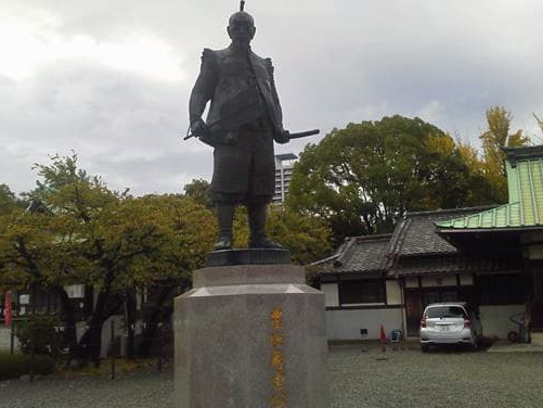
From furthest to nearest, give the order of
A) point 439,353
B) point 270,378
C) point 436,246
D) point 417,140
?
1. point 417,140
2. point 436,246
3. point 439,353
4. point 270,378

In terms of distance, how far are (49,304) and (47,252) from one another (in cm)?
811

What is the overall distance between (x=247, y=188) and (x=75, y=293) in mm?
16847

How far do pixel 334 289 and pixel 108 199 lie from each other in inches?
459

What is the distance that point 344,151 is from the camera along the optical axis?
30.2 meters

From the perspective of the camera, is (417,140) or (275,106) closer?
(275,106)

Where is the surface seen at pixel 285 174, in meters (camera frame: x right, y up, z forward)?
(1.21, 2.55, 45.41)

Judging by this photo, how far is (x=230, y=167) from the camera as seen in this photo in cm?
534

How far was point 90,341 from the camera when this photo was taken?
51.7 ft

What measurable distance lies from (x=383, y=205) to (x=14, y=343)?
63.0 feet

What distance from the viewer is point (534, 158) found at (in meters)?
18.1

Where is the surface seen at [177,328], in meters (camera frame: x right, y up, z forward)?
(-0.87, -1.15, 4.97)

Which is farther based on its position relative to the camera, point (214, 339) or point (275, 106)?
point (275, 106)

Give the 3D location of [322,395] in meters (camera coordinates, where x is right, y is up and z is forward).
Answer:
(0.46, -1.74, 4.89)

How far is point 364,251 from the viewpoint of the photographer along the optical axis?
24.3m

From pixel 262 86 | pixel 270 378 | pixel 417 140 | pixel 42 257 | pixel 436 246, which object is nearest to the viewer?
pixel 270 378

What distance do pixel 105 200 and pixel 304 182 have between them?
56.9 ft

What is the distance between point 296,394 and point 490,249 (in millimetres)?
15024

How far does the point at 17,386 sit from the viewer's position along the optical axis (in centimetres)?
1309

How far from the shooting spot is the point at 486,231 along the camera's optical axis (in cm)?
1456

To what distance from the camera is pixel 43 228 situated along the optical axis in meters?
13.6

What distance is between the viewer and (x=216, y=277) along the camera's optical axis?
4.88 m

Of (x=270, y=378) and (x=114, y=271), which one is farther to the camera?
(x=114, y=271)
